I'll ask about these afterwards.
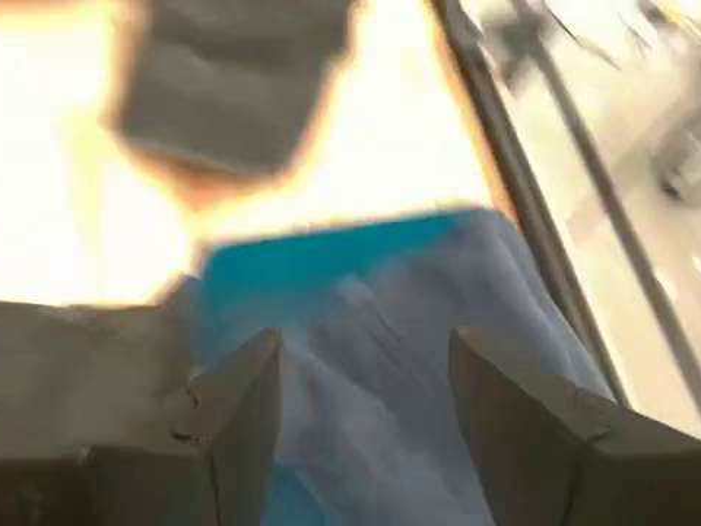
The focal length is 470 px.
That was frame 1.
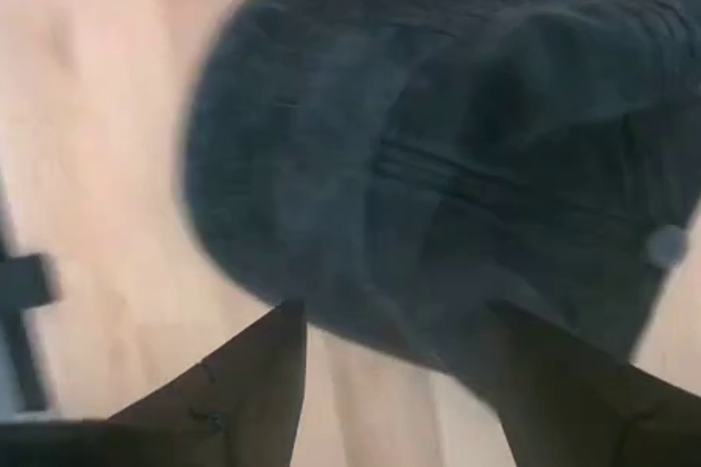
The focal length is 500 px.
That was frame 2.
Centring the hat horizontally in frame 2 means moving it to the left.
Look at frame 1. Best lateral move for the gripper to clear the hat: right.
